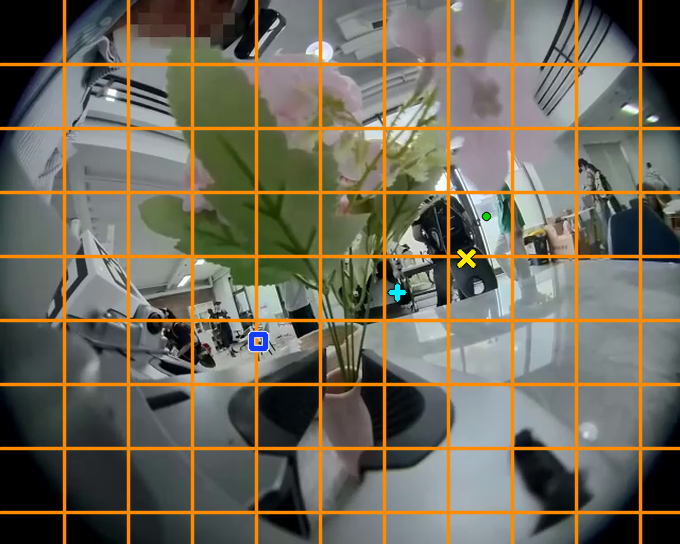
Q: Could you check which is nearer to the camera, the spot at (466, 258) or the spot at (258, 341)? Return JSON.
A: {"result": "spot at (466, 258)"}
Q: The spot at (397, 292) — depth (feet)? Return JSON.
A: {"result_ft": 9.3}
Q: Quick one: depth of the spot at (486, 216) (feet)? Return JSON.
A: {"result_ft": 8.1}
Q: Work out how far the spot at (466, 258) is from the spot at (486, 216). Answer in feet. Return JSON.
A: {"result_ft": 8.2}
